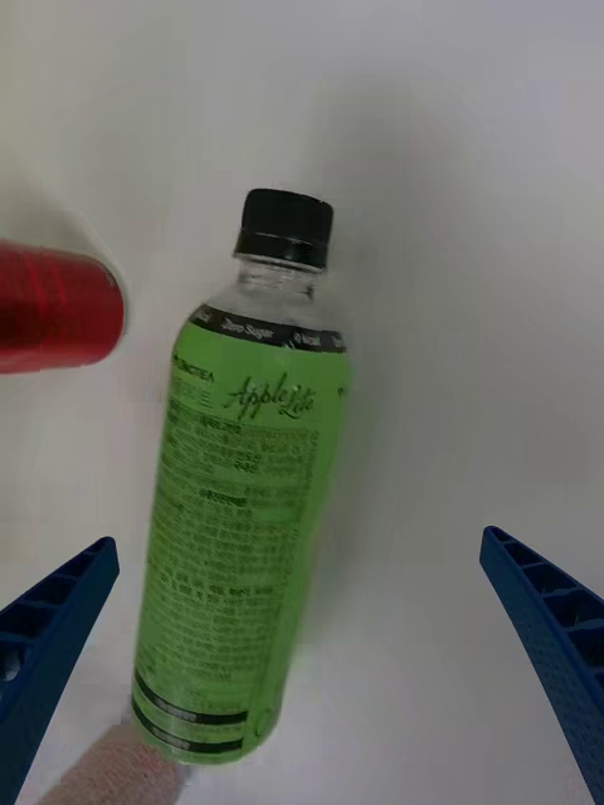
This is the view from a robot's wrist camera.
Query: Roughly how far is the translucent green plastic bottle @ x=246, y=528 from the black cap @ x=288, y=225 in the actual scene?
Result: 98 millimeters
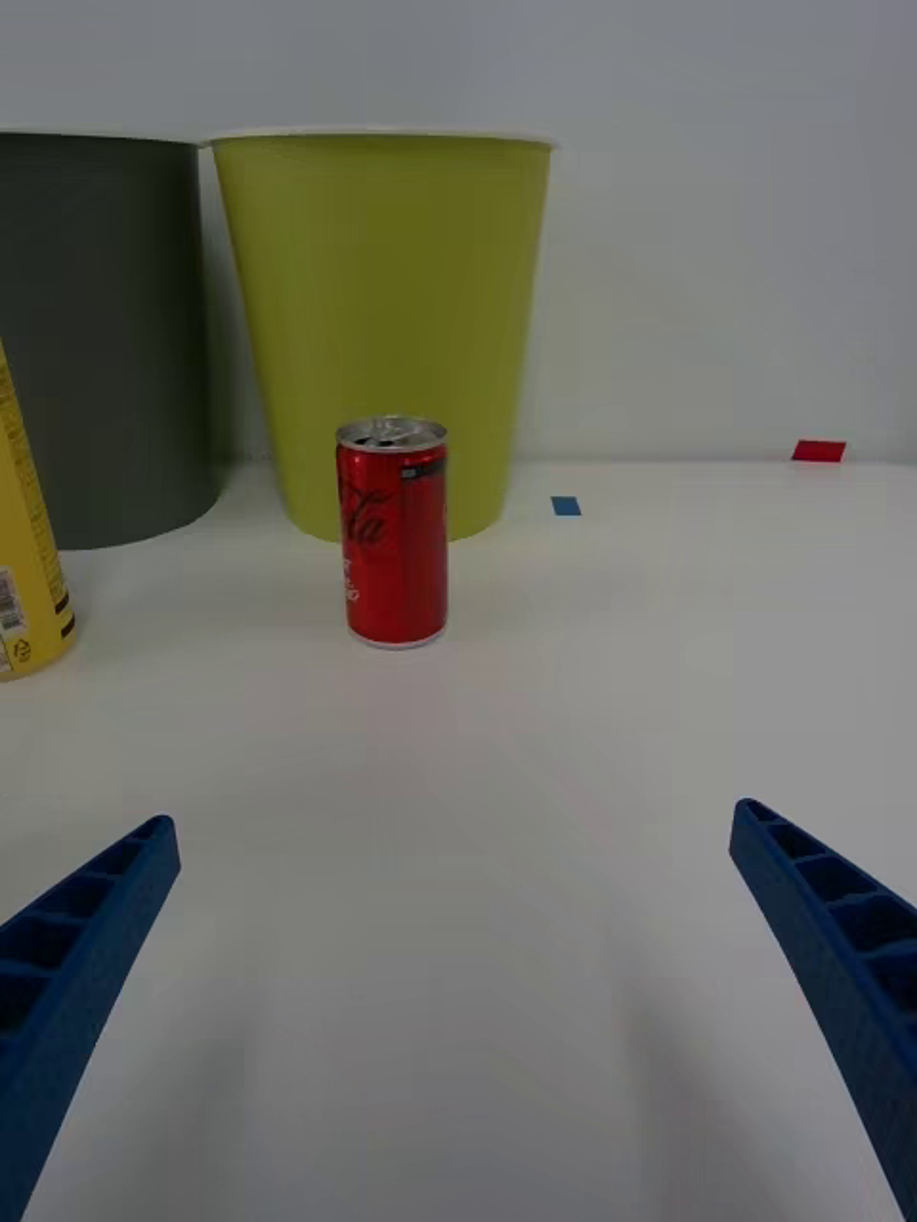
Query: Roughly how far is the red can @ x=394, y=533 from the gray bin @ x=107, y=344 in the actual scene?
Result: 219 millimeters
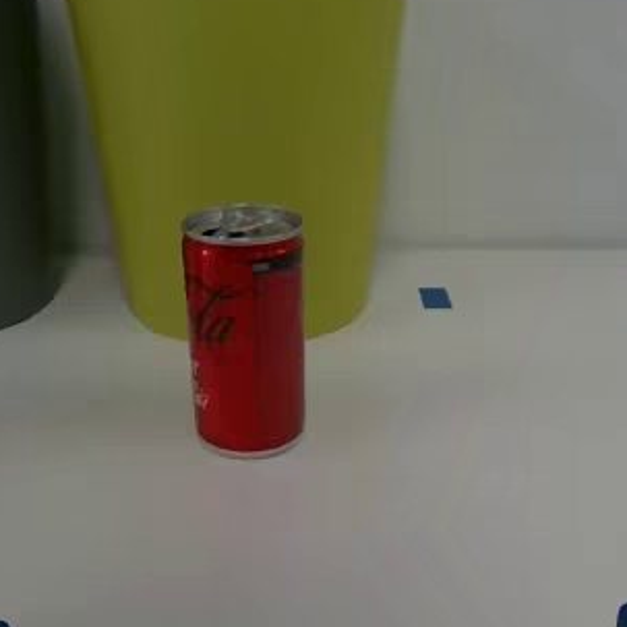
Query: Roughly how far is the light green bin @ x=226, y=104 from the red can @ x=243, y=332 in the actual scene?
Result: 134 millimeters
